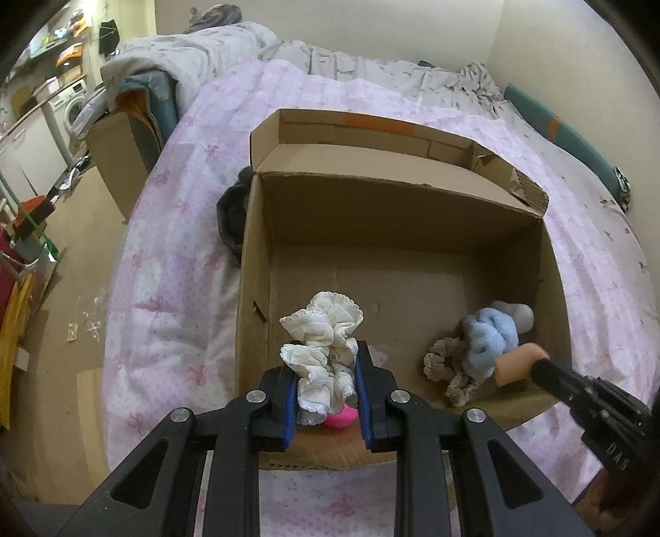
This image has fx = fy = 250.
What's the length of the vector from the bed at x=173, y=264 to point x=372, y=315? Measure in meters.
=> Approximately 0.217 m.
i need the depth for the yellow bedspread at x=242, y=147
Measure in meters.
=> I don't see any yellow bedspread in this image.
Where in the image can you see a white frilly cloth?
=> x=326, y=347
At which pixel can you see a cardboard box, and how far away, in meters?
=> x=396, y=256, 0.263 m
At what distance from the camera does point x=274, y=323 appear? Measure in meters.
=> Approximately 0.226 m.
